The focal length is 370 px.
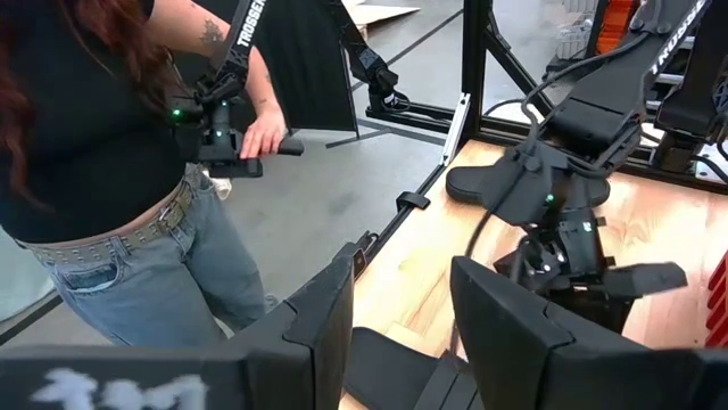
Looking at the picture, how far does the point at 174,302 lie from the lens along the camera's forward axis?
0.670m

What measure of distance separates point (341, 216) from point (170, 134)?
1506 millimetres

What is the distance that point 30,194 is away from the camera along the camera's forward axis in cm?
46.2

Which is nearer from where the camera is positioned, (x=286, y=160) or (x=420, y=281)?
(x=420, y=281)

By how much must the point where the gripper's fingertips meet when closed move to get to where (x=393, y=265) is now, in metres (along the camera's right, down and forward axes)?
(0.034, 0.075, 0.488)

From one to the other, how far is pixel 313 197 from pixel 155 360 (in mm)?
2233

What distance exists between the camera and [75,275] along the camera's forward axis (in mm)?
549

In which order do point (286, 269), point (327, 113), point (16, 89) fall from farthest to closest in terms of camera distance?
point (327, 113), point (286, 269), point (16, 89)

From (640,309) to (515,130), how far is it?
43.7cm

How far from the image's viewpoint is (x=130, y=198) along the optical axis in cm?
54.6

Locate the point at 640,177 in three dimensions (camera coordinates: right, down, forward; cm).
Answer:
(49.7, -5.6, 65.6)

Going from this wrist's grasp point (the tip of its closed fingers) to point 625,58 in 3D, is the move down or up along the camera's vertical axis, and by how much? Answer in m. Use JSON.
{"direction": "up", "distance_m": 0.165}

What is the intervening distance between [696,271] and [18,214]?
91.8 cm

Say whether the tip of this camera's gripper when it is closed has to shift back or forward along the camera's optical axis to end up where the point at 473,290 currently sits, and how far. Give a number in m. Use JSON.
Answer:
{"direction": "back", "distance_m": 0.022}

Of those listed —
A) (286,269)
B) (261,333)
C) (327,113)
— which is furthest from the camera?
(327,113)

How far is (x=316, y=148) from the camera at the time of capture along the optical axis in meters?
2.659

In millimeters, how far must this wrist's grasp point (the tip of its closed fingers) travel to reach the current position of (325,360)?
46

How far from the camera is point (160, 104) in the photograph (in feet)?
1.780

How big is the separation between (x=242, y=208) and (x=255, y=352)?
2.358m

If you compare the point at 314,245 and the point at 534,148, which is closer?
the point at 534,148

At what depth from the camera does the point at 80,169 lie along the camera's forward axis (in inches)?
19.11

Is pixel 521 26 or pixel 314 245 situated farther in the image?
pixel 521 26

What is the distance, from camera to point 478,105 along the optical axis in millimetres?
775

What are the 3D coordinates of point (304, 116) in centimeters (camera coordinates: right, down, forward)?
(-45.2, -67.4, 271.0)

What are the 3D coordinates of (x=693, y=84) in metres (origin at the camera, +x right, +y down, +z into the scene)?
(0.463, -0.174, 0.513)

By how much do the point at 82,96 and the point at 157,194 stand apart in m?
0.176

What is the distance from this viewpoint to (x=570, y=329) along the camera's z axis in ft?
0.205
